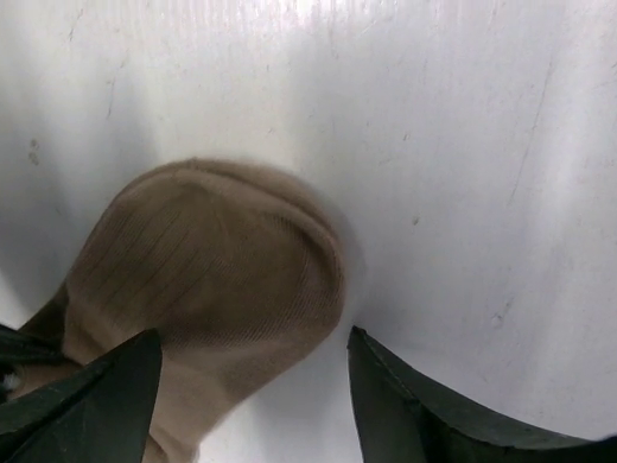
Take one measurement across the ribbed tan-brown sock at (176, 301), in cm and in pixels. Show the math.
Real size ≈ 7.8 cm
Edge pixels: (93, 232), (270, 379)
Size in the image = √((270 − 93)² + (379 − 232)²) = 230 px
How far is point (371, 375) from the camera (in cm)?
11.7
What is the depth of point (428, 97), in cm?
11.0
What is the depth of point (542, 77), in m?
0.100
